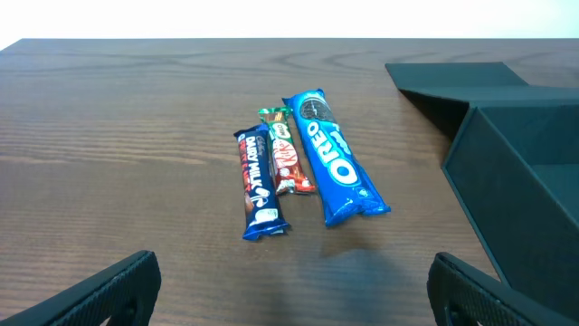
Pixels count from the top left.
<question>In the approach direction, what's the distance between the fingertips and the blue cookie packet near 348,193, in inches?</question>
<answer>5.7</answer>
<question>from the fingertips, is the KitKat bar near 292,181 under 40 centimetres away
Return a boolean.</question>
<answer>true</answer>
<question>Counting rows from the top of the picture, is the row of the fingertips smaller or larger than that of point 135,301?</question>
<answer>smaller</answer>
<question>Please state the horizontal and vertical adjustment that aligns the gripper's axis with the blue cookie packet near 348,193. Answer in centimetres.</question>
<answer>right 5.0, then down 6.2</answer>
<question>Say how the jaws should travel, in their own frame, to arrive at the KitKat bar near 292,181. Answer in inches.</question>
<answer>right 0.1, then down 2.7, then forward 7.0</answer>
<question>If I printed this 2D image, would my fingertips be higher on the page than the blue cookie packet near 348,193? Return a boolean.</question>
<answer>false</answer>
